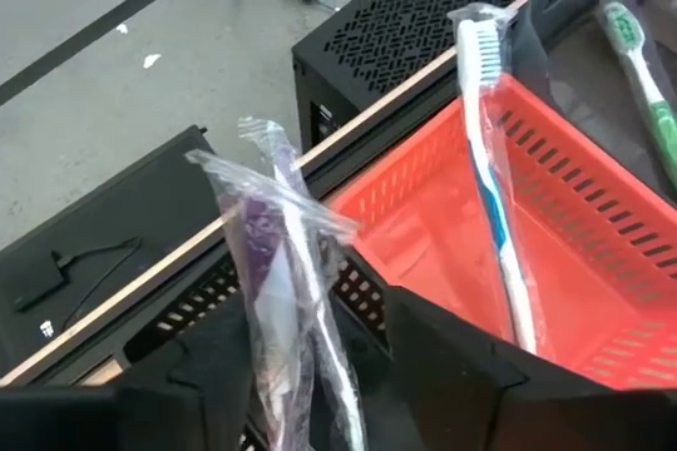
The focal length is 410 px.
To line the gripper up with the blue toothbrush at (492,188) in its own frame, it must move 0.009 m up.
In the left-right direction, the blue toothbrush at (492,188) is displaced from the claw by 0.087 m right.
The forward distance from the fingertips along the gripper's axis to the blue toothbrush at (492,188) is 0.085 m.
